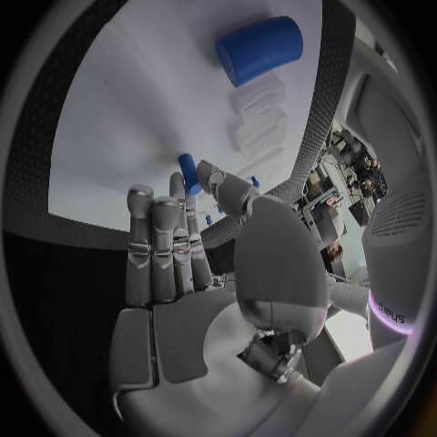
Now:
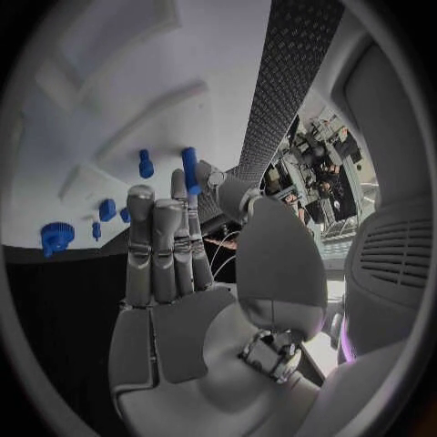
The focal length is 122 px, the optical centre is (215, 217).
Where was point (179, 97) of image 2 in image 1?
[272, 152]
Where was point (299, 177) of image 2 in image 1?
[339, 178]
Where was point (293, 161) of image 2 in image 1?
[332, 161]
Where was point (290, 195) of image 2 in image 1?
[332, 197]
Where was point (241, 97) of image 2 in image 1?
[294, 146]
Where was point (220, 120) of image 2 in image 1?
[284, 157]
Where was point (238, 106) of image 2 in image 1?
[293, 149]
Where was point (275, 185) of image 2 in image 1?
[316, 188]
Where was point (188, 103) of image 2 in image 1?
[275, 154]
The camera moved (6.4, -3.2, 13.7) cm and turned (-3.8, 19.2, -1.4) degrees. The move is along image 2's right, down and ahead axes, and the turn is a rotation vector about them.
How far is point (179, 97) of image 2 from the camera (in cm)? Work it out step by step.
In image 1: (272, 152)
Lens distortion: too large to triangulate
Depth ≈ 7.4 cm
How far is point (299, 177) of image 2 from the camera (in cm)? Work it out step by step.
In image 1: (339, 178)
Lens distortion: too large to triangulate
Depth ≈ 243.6 cm
